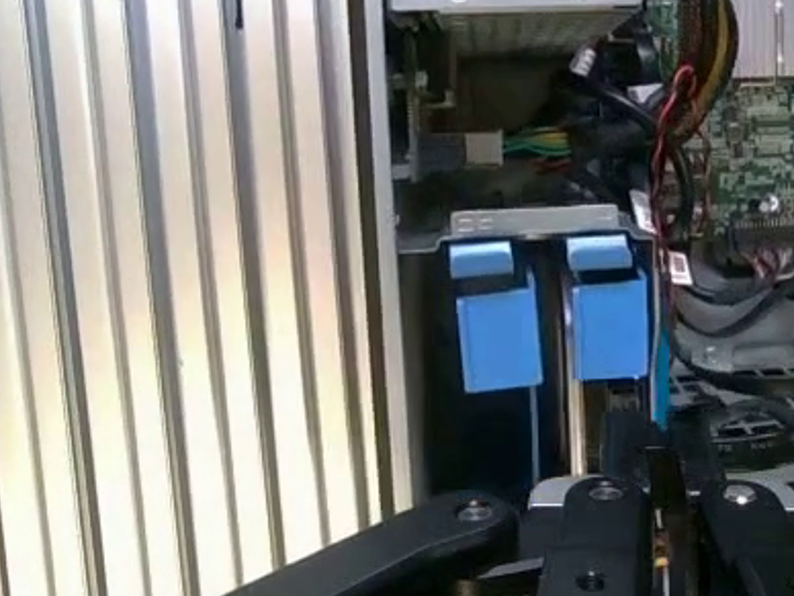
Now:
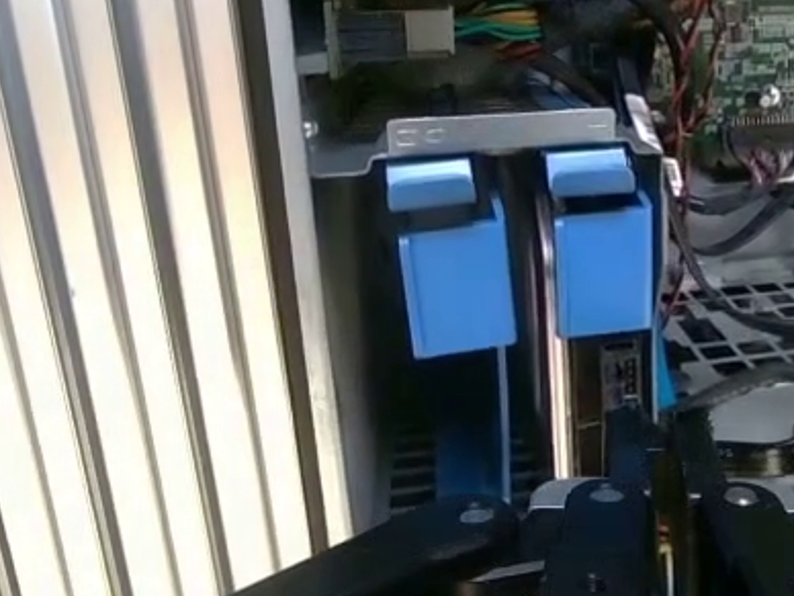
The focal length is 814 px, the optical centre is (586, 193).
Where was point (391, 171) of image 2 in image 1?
[453, 249]
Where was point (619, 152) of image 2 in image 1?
[621, 237]
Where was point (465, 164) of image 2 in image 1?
[507, 245]
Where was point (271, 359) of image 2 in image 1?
[340, 424]
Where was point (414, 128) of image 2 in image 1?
[470, 218]
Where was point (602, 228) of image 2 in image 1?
[609, 295]
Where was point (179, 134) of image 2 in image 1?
[277, 230]
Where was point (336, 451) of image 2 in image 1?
[404, 460]
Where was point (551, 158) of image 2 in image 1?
[570, 241]
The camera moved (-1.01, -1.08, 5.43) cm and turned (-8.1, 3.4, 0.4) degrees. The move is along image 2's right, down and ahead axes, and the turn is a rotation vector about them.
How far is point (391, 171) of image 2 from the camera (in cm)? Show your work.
Match in image 1: (453, 249)
Lens distortion: small
With the camera's turn undone = (453, 249) rotated by (8.1, -3.4, -0.4) degrees = (403, 135)
Disparity in y = 135 - 171 = -36 px
Pixels from centre = 135 - 193 = -58 px
Depth = (focal length * move down - pixels from centre * move ahead) / disparity = (814 * (-1.08) - (-58) * 5.43) / (-36) = (-879.12 - (-314.94)) / (-36) = -564.18 / (-36) = 15.7 cm
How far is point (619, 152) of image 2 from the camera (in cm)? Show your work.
Match in image 1: (621, 237)
Lens distortion: small
With the camera's turn undone = (621, 237) rotated by (8.1, -3.4, -0.4) degrees = (573, 122)
Disparity in x = 573 - 619 = -46 px
Pixels from centre = 573 - 586 = -13 px
Depth = (focal length * move right - pixels from centre * move ahead) / disparity = (814 * (-1.01) - (-13) * 5.43) / (-46) = (-822.14 - (-70.59)) / (-46) = -751.55 / (-46) = 16.3 cm
